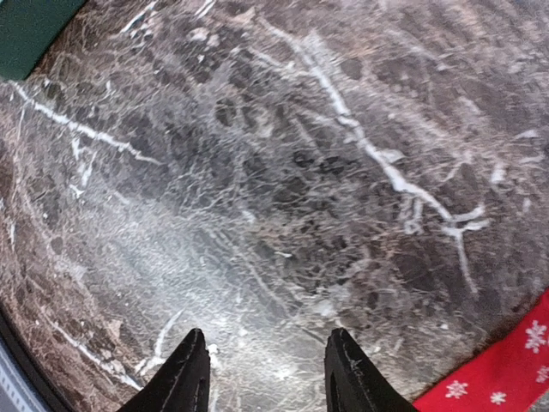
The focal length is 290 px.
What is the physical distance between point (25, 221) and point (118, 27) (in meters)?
0.196

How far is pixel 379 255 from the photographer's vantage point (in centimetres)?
15.8

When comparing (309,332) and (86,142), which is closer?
(309,332)

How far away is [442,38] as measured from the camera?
0.504 feet

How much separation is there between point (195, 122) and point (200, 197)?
49 millimetres

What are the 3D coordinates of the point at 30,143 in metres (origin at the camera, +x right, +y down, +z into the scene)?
(-0.225, -0.060, 0.215)

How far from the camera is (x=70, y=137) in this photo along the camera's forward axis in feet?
0.665

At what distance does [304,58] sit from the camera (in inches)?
6.70

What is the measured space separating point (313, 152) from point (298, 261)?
2.50 inches

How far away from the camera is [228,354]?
17.1 centimetres

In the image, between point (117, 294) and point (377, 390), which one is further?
point (117, 294)

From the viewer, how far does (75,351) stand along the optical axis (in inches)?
7.67

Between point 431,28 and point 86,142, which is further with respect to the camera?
point 86,142

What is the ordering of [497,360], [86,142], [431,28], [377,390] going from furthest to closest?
1. [86,142]
2. [431,28]
3. [497,360]
4. [377,390]

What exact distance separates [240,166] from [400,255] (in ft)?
0.353

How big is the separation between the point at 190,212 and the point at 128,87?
0.362 feet

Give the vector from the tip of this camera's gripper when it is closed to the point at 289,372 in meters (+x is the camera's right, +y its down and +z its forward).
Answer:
(0.014, 0.052, 0.070)

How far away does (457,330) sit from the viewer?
145mm

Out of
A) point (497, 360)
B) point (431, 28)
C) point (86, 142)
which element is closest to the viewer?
point (497, 360)

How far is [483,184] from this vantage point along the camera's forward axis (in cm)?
14.7

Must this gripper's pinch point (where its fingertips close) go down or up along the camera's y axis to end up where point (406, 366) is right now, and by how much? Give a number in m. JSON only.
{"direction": "down", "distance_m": 0.048}

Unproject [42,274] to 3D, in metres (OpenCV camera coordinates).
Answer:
(-0.199, 0.060, 0.204)

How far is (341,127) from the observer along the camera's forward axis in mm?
165

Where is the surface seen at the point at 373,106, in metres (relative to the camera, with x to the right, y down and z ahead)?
(0.064, -0.059, 0.162)

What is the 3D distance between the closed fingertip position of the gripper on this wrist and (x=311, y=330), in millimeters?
77

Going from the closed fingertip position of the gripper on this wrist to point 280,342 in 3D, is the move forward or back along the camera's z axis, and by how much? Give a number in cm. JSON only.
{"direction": "forward", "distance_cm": 7.2}

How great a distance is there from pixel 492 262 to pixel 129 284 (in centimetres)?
24.1
